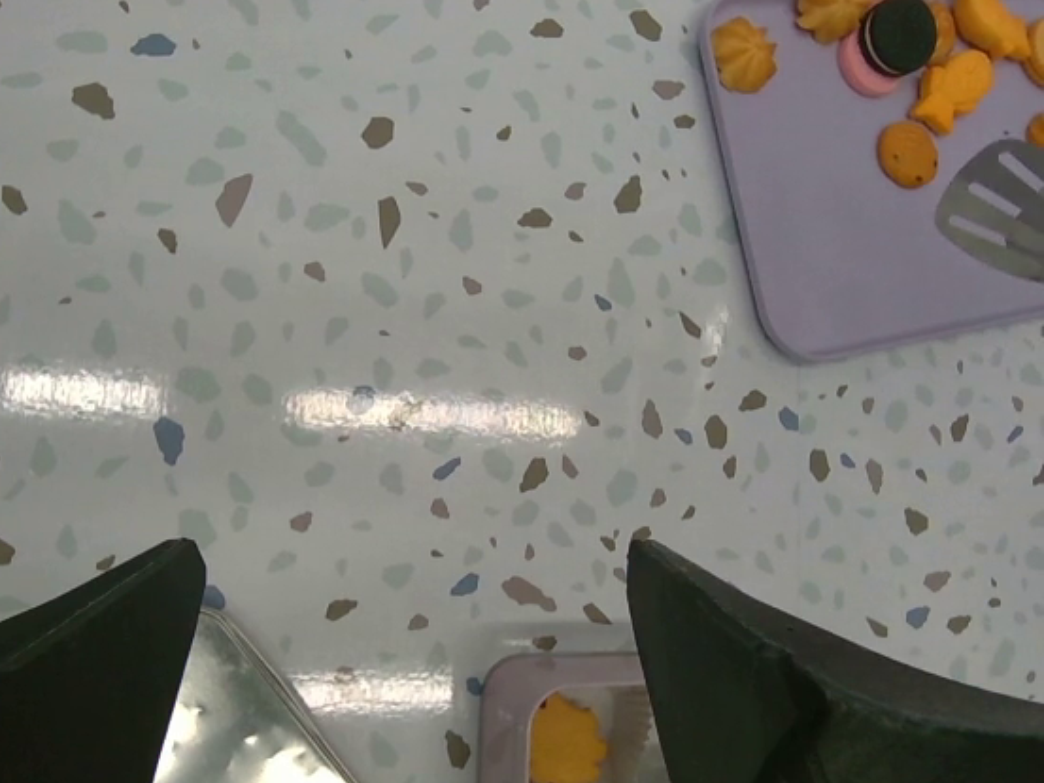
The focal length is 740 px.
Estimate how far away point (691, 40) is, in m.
0.42
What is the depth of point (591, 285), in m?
0.39
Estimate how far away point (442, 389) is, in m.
0.36
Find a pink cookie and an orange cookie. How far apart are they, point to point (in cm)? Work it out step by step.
Pink cookie: at (861, 78), depth ≈ 44.0 cm
Orange cookie: at (907, 153), depth ≈ 44.8 cm
Offset in the image plane ≈ 5.4 cm
Depth offset = 44.8 − 44.0 = 0.8 cm
Distance = √(offset in the image plane² + depth offset²) = √(5.4² + 0.8²) = 5.5 cm
